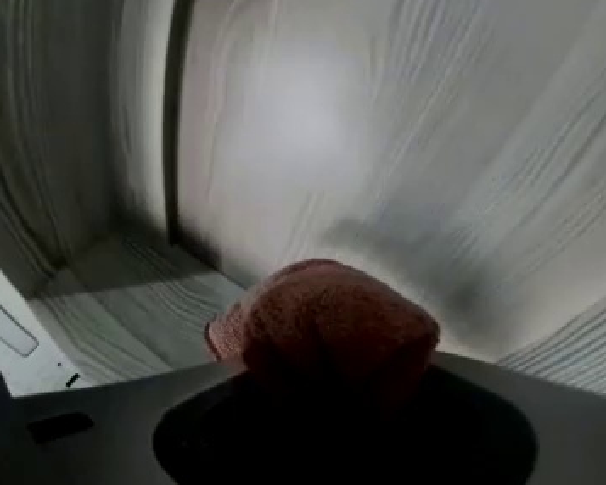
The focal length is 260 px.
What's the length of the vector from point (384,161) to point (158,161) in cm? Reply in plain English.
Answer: That's roughly 15.5 centimetres.
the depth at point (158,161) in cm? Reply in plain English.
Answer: Close to 17.0 centimetres.
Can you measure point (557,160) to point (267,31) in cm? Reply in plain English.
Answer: Best guess: 14.0 centimetres.
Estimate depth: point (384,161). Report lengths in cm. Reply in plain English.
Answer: 11.0 centimetres or so.
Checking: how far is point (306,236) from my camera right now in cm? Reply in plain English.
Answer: It's 16.0 centimetres away.
